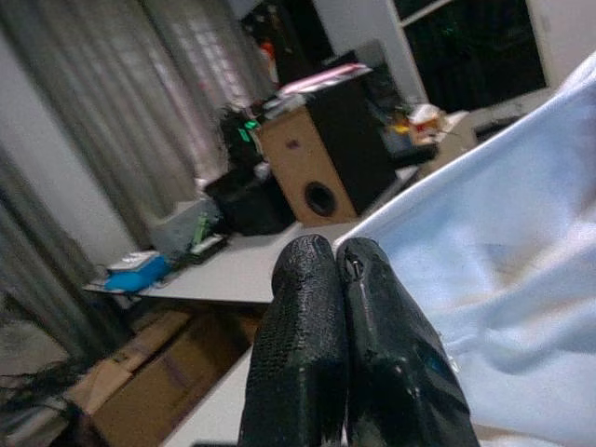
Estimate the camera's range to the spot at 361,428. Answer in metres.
approx. 0.063m
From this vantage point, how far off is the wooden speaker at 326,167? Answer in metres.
approx. 0.953m
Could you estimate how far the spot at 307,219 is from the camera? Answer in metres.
approx. 1.067m
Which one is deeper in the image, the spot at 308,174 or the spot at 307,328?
the spot at 308,174
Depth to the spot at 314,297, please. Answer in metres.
approx. 0.068m
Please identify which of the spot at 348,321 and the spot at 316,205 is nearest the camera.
the spot at 348,321
